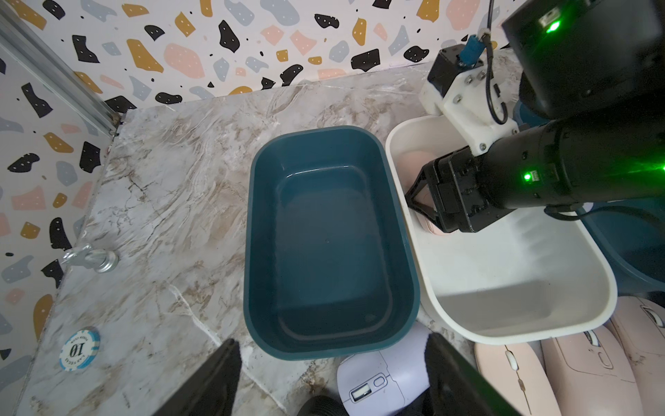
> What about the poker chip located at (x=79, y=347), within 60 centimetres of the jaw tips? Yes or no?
yes
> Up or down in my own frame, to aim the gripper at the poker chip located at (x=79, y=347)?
down
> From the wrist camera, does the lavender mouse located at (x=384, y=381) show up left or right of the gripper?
right
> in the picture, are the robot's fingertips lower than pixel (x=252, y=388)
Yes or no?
no
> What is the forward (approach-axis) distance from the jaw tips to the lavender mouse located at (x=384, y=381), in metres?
0.061 metres
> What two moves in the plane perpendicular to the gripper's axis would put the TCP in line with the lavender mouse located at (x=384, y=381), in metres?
0.050 metres to the right, 0.129 metres down
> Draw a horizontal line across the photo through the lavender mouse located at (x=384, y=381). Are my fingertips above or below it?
above
